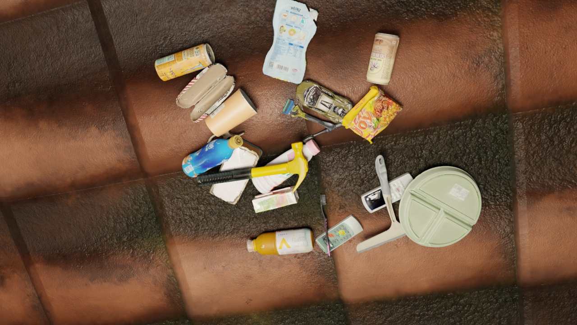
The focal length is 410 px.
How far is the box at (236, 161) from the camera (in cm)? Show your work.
Edges: (249, 142), (221, 199)
Physical size ≈ 17.5 cm
Apparent size = √((249 - 221)² + (199 - 142)²) = 64 px
Distance from the camera = focal length × physical size / apparent size = 410 × 17.5 / 64 = 112.1 cm
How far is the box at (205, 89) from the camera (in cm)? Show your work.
Edges: (180, 107), (224, 66)
Physical size ≈ 15.5 cm
Apparent size = √((224 - 180)² + (107 - 66)²) = 60 px
Distance from the camera = focal length × physical size / apparent size = 410 × 15.5 / 60 = 105.9 cm
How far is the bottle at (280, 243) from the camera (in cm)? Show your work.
Edges: (246, 245), (313, 239)
Physical size ≈ 19.0 cm
Apparent size = √((313 - 246)² + (245 - 239)²) = 67 px
Distance from the camera = focal length × physical size / apparent size = 410 × 19.0 / 67 = 116.3 cm
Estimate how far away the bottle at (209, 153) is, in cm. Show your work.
Edges: (183, 171), (241, 137)
Physical size ≈ 17.5 cm
Apparent size = √((241 - 183)² + (171 - 137)²) = 67 px
Distance from the camera = focal length × physical size / apparent size = 410 × 17.5 / 67 = 107.1 cm
